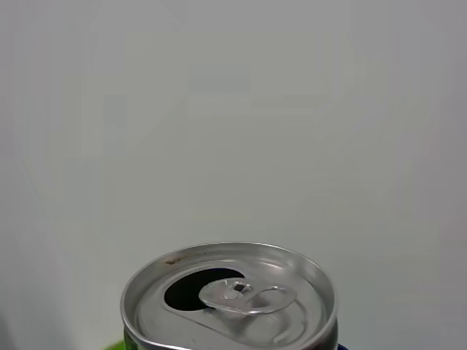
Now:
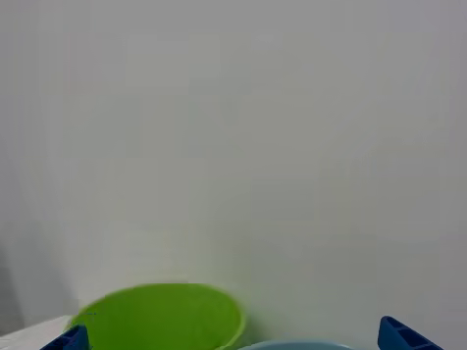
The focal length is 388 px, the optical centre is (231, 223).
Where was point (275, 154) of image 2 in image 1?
[260, 195]
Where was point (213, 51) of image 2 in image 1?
[194, 106]
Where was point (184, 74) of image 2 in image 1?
[170, 127]
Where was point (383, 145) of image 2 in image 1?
[354, 181]
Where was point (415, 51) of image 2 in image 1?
[370, 98]
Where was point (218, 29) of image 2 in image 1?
[196, 87]
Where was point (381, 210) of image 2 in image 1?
[360, 239]
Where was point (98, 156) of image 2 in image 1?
[95, 206]
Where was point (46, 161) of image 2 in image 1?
[45, 214]
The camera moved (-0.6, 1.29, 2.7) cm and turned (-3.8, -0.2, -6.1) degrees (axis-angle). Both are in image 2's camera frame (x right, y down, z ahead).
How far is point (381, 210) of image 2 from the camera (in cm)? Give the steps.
Same point in image 1: (360, 239)
Lens distortion: small
With the camera's turn undone = (360, 239) rotated by (3.8, 0.2, 6.1) degrees = (360, 227)
Parallax in x = 360 - 381 = -21 px
Pixels from centre = 360 - 231 = 129 px
Depth = (focal length × move right - pixels from centre × move ahead) / parallax = (388 × (-0.6) - 129 × 2.7) / (-21) = (-232.8 - 348.3) / (-21) = -581.1 / (-21) = 27.7 cm
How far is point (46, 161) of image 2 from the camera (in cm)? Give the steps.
Same point in image 1: (45, 214)
Lens distortion: small
With the camera's turn undone = (45, 214) rotated by (3.8, 0.2, 6.1) degrees = (49, 168)
Parallax in y = 168 - 161 = 7 px, too small to triangulate
Depth by eye ≈ 78.1 cm
